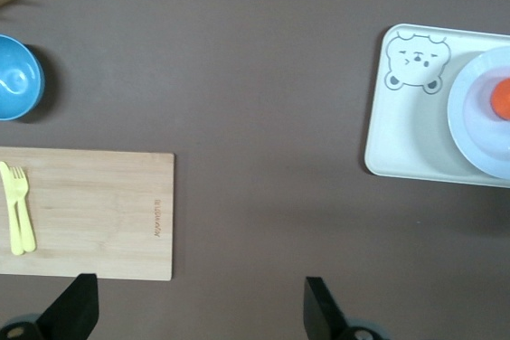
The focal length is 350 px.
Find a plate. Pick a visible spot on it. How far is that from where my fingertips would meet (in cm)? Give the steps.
Where the fingertips would meet: pixel (201, 296), depth ≈ 16.4 cm
Plate: pixel (480, 133), depth ≈ 63.4 cm
Forward = object depth − fingertip depth = 63.4 − 16.4 = 47.0 cm
Right of the fingertips ≈ 48.0 cm
Down from the fingertips ≈ -11.8 cm
Distance = √(forward² + right² + down²) = √(47.0² + 48.0² + (-11.8)²) = 68.2 cm
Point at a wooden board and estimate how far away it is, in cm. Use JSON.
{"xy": [100, 204], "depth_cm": 62.8}
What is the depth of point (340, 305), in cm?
67.8
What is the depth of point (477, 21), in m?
0.61
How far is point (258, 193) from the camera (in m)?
0.64
